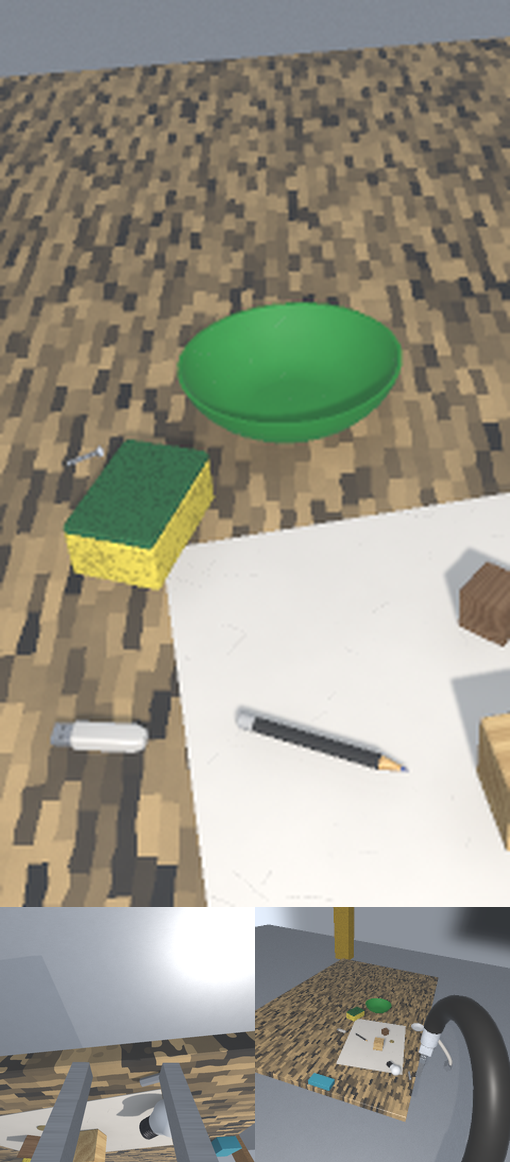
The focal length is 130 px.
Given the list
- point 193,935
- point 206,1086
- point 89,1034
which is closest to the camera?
point 206,1086

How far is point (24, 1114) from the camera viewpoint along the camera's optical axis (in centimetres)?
20.2

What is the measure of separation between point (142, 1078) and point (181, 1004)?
741mm

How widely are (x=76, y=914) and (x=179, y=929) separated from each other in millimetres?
437

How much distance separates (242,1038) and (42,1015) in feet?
3.06

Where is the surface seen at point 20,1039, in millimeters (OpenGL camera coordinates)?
(-755, -37, -913)

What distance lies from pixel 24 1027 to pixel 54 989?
1.230ft

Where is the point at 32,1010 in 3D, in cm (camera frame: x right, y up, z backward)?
(-57.2, 14.3, -77.8)

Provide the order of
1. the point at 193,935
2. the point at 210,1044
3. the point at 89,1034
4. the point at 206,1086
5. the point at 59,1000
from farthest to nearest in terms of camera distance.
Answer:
the point at 89,1034
the point at 59,1000
the point at 193,935
the point at 206,1086
the point at 210,1044

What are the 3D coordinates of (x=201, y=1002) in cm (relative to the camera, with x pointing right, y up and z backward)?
(44.0, 19.5, -77.6)

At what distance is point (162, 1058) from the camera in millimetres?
133

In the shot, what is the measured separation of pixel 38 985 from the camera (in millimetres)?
690

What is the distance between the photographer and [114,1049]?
0.15 meters

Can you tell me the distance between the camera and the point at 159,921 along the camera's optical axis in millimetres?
544

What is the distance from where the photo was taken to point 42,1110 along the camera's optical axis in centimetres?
19.6

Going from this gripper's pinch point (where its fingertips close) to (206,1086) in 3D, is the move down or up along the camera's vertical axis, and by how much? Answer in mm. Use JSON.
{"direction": "down", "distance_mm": 38}

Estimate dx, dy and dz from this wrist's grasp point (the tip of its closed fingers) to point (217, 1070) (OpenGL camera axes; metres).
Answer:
(0.104, -0.011, -0.038)

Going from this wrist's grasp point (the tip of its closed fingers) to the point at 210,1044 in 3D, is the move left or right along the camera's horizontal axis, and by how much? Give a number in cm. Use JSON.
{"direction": "right", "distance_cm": 9.1}

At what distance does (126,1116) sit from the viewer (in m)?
0.22

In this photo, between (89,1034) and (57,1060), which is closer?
(57,1060)

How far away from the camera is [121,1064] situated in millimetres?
136

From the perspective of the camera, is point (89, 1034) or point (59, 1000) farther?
point (89, 1034)

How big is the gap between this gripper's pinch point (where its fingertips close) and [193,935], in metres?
0.73

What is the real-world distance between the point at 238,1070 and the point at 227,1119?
0.527 ft

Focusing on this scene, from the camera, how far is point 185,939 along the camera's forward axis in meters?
0.58

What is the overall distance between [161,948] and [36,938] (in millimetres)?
558

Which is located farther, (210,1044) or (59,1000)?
(59,1000)
